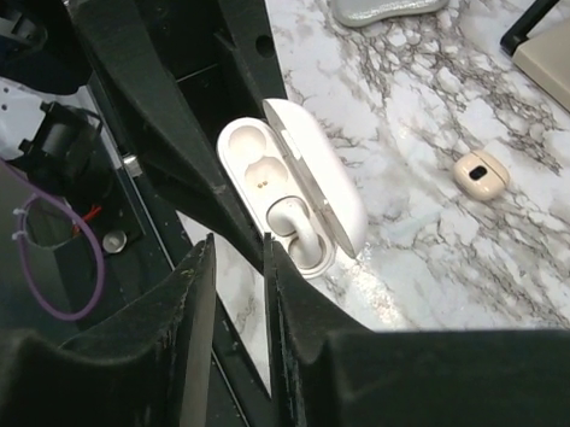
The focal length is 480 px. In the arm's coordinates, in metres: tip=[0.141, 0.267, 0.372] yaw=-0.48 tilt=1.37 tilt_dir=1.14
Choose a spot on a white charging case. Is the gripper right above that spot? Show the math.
White charging case: pixel (288, 158)
Going straight down, the gripper lands at: (328, 379)
Gap right in the picture: about 0.015 m, after correcting for the viewing angle (in raw pixels, the point is left of the landing spot)
Gap up in the picture: about 0.041 m
Picture right, in the arm's axes = (cos(yaw), sin(yaw)) = (cos(-0.48), sin(-0.48)) = (0.887, -0.462)
Picture up, in the arm's axes = (-sin(yaw), cos(yaw)) = (0.462, 0.887)
Move = gap right * picture right + gap up * picture up = 0.015 * (0.887, -0.462) + 0.041 * (0.462, 0.887) = (0.032, 0.029) m
Target = tip + move = (0.141, 0.267) + (0.032, 0.029) = (0.173, 0.296) m
Distance to move = sqrt(0.032^2 + 0.029^2) = 0.043 m
Lined up (within 0.02 m)? 0.043 >= 0.02, so no
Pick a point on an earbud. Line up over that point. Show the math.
Earbud: pixel (286, 216)
Going straight down, the gripper lands at: (328, 379)
Gap right in the picture: about 0.013 m, after correcting for the viewing angle (in raw pixels, the point is left of the landing spot)
Gap up in the picture: about 0.019 m
Picture right, in the arm's axes = (cos(yaw), sin(yaw)) = (cos(-0.48), sin(-0.48)) = (0.887, -0.462)
Picture up, in the arm's axes = (-sin(yaw), cos(yaw)) = (0.462, 0.887)
Move = gap right * picture right + gap up * picture up = 0.013 * (0.887, -0.462) + 0.019 * (0.462, 0.887) = (0.020, 0.011) m
Target = tip + move = (0.141, 0.267) + (0.020, 0.011) = (0.161, 0.278) m
Distance to move = sqrt(0.020^2 + 0.011^2) = 0.023 m
Lined up already (within 0.02 m)? 0.023 >= 0.02, so no
